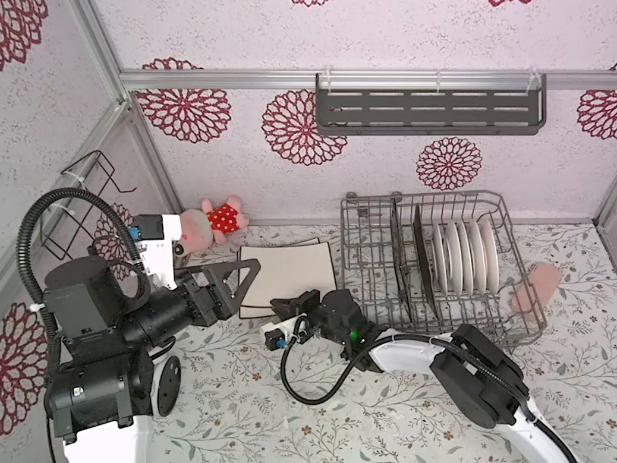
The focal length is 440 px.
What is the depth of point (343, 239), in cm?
117.5
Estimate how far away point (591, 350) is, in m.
0.984
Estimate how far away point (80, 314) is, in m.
0.426
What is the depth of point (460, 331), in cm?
65.8
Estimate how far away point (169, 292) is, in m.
0.524
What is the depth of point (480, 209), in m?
1.266
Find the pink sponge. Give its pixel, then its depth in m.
(543, 277), 1.096 m
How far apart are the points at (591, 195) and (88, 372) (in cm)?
121.6
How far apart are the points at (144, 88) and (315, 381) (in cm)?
74.7
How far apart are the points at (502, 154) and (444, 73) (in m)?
0.288
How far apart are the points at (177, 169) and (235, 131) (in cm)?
20.2
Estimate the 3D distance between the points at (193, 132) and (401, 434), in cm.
83.4
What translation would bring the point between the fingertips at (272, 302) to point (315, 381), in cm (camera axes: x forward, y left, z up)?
-0.2, -9.1, -16.8
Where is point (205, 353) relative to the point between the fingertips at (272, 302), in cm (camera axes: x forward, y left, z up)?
3.8, 15.6, -11.8
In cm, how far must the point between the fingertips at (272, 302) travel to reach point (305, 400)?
23.0
